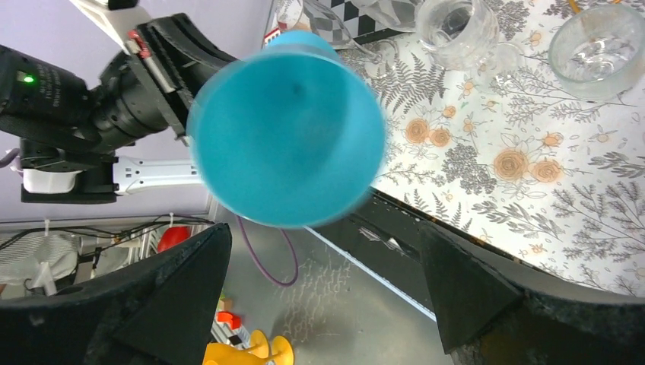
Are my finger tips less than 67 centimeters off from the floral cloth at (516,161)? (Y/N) Y
